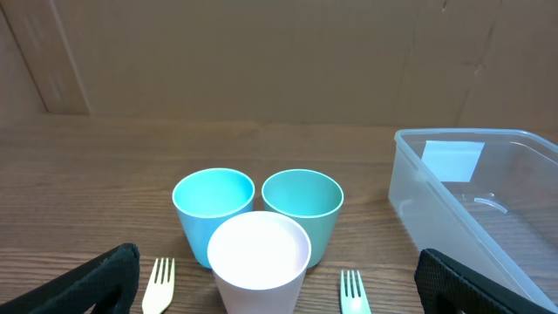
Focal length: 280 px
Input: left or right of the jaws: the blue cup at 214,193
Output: Left, judging by the image.
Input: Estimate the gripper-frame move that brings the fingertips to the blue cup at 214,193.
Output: Move 2.8 inches to the left, 3.7 inches down and 7.3 inches forward.
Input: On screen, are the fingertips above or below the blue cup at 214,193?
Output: The fingertips appear below the blue cup at 214,193 in the photo.
